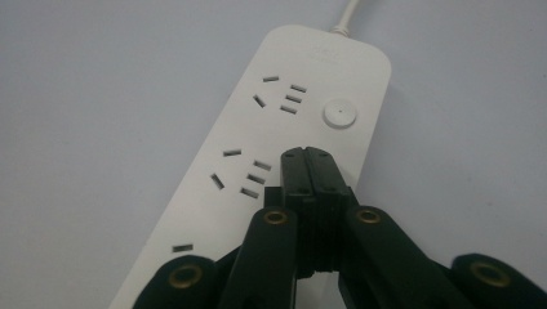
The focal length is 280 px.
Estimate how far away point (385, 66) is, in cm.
13.7
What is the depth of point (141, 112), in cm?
16.7
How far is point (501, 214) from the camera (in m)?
0.14
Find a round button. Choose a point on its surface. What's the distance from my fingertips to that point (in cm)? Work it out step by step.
Where the fingertips would meet: at (295, 170), depth ≈ 11.2 cm
Round button: at (338, 115), depth ≈ 12.4 cm
Forward = object depth - fingertip depth = 12.4 - 11.2 = 1.2 cm
Right of the fingertips ≈ 2.0 cm
Down from the fingertips ≈ -2.4 cm
Distance = sqrt(forward^2 + right^2 + down^2) = sqrt(1.2^2 + 2.0^2 + (-2.4)^2) = 3.3 cm
